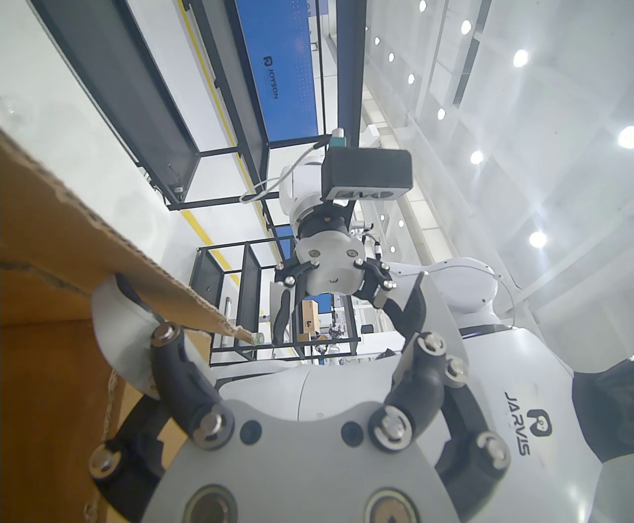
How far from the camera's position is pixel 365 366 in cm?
44.8

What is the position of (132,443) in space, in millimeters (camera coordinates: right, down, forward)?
(-52, 54, 68)

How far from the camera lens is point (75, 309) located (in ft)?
0.59

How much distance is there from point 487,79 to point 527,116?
2.993ft

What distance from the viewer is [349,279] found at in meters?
0.24

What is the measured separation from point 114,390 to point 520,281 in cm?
508.4

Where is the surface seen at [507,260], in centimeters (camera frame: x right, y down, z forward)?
(341.7, -8.0, 382.1)

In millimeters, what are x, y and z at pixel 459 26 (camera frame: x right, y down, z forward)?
(2451, -3735, 3341)

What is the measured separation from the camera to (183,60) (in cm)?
190.8

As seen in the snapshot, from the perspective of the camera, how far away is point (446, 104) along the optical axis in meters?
4.09

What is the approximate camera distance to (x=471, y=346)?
35.9 cm

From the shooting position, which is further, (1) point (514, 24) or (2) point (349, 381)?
(1) point (514, 24)

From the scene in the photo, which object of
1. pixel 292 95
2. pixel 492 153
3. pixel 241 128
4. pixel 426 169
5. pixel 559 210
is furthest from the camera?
pixel 426 169

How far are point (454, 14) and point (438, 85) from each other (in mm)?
1025

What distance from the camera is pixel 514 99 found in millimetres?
3127

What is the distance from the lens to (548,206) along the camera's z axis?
3.07 m

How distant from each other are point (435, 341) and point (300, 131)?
323.1cm

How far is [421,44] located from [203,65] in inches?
161.77

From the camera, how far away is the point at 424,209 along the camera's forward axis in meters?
5.02

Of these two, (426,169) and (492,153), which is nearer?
(492,153)

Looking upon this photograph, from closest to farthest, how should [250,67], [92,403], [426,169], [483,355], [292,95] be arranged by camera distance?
1. [92,403]
2. [483,355]
3. [250,67]
4. [292,95]
5. [426,169]

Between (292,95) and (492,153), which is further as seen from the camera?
(492,153)

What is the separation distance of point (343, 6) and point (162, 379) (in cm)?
81.3
